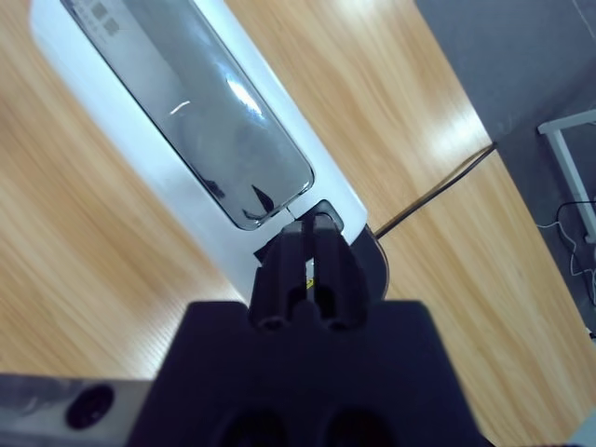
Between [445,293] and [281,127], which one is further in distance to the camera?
[445,293]

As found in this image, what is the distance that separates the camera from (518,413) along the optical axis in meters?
0.49

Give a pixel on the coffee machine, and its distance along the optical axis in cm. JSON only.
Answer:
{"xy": [187, 122], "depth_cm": 13.4}

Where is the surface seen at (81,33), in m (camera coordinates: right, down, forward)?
(-0.104, -0.094, 0.123)

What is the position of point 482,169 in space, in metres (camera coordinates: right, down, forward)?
(0.278, -0.107, 0.433)

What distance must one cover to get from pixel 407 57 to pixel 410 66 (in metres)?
0.01

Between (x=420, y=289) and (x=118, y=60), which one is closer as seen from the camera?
(x=118, y=60)

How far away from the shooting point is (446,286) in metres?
0.43

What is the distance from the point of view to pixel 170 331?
338 mm

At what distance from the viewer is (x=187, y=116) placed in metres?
0.13

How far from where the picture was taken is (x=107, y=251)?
316mm

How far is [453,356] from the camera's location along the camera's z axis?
44.4cm

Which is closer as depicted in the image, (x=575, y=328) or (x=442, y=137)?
(x=442, y=137)

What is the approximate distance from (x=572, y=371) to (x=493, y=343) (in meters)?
0.22

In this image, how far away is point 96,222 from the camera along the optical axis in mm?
311

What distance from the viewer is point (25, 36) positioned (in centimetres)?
28.2

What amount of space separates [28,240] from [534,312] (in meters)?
0.74

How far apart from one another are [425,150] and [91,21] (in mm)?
396
